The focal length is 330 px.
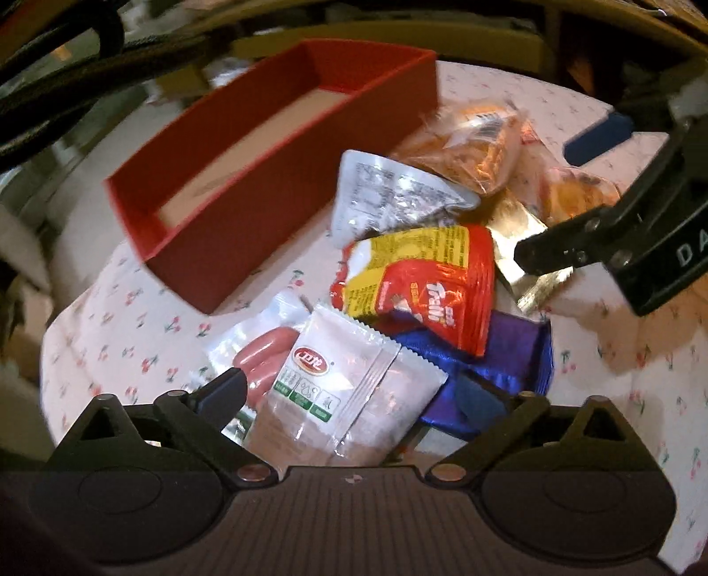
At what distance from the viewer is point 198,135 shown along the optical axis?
11.22 inches

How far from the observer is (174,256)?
170 mm

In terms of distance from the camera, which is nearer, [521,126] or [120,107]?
[521,126]

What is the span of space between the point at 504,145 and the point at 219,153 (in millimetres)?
287

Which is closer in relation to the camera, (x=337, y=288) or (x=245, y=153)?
(x=337, y=288)

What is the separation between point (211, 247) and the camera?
18.6 centimetres

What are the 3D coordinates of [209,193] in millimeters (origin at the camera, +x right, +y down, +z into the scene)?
(-142, -104, 290)

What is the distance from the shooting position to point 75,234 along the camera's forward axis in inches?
38.74

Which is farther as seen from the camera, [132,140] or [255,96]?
[132,140]

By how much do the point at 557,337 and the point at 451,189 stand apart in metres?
0.105

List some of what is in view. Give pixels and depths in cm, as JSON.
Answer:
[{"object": "red-yellow packet", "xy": [425, 275], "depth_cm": 15.5}, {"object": "sausage pack", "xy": [266, 350], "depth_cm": 17.8}, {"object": "blue packet", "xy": [509, 355], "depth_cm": 15.4}, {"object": "white packet", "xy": [328, 368], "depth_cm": 15.1}]

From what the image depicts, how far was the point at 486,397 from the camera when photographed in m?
0.108

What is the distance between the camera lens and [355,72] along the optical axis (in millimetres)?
296

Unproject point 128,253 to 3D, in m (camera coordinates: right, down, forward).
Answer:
(-0.231, -0.047, 0.279)

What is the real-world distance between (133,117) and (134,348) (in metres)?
2.299

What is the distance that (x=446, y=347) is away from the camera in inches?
6.17

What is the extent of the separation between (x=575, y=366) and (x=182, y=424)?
0.189 m

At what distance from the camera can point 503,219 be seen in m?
0.185
